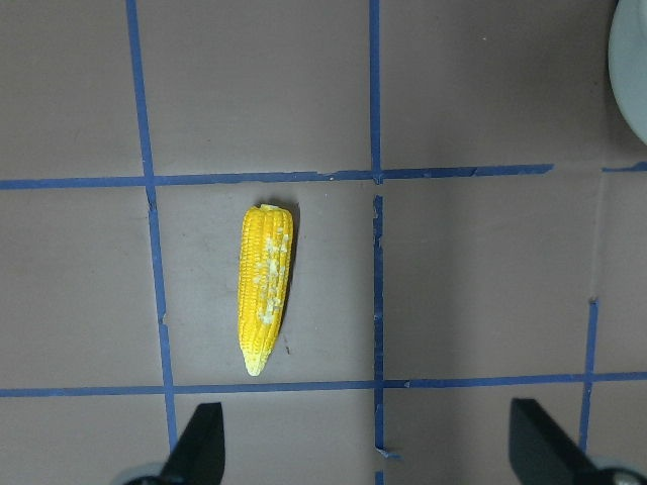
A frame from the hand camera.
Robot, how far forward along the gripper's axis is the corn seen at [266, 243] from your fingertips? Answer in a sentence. The approach depth from the fingertips to the corn seen at [266, 243] is about 30.6 centimeters.
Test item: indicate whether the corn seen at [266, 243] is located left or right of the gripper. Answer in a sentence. The lateral correction needed for the corn seen at [266, 243] is to the left.
